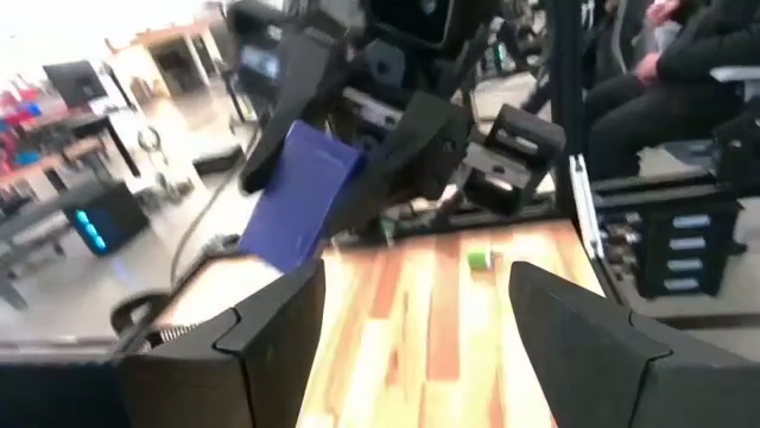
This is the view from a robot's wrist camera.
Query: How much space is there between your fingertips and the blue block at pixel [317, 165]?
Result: 2.8 inches
